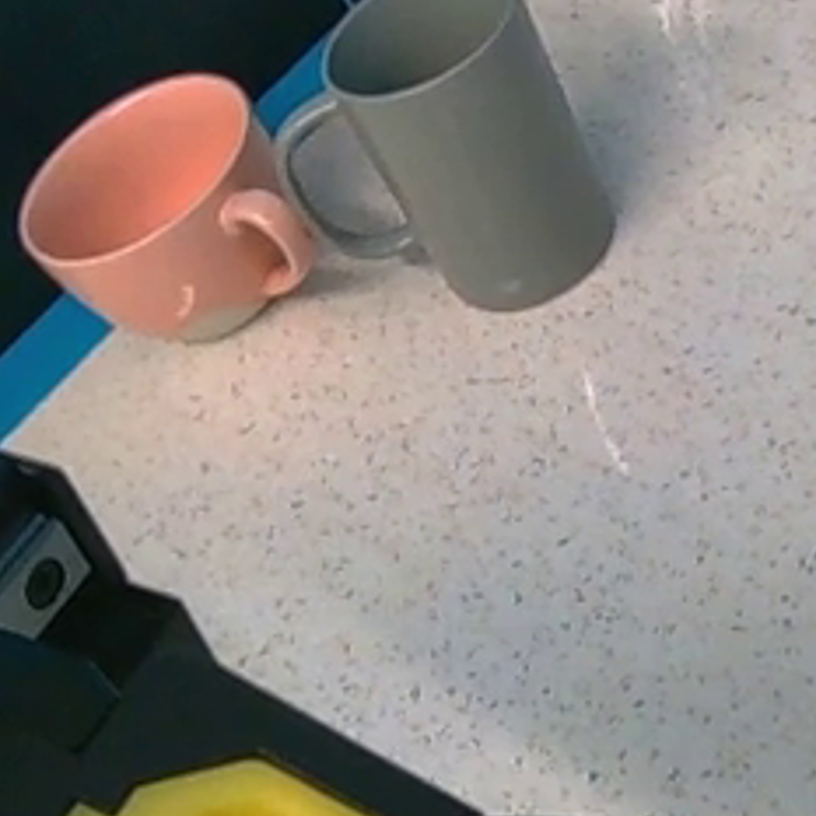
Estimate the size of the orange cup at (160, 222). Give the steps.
Physical span ≈ 10.4 cm
Opposite edges: (54, 276), (274, 166)
Span in pixels = √((274 - 54)² + (276 - 166)²) = 246 px
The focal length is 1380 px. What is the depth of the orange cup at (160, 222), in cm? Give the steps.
Depth = focal length · physical span / span in pixels = 1380 · 10.4 / 246 = 58.3 cm
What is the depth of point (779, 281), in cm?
52.8
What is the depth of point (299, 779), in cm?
13.1
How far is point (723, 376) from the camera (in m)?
0.512
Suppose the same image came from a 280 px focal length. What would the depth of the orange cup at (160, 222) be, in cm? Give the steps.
Depth = focal length · physical span / span in pixels = 280 · 10.4 / 246 = 11.8 cm
